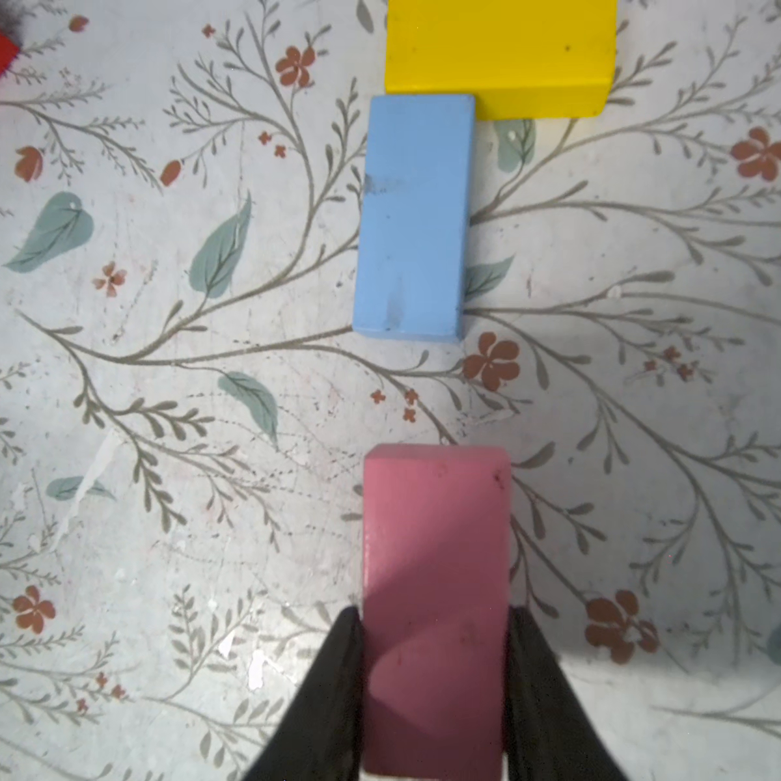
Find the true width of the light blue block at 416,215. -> Roughly 2.9 centimetres
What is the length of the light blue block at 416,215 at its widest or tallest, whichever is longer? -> Roughly 6.2 centimetres
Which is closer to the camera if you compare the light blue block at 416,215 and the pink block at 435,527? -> The pink block
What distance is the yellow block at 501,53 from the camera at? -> Roughly 11.6 centimetres
